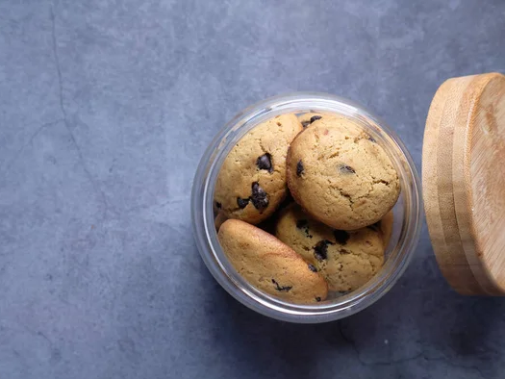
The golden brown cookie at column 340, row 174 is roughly 5.0 cm across.
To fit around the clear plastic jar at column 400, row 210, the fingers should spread 10.4 cm.
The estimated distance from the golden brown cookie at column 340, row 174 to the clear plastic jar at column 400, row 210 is 4.7 cm.
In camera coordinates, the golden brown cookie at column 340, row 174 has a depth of 37.5 cm.
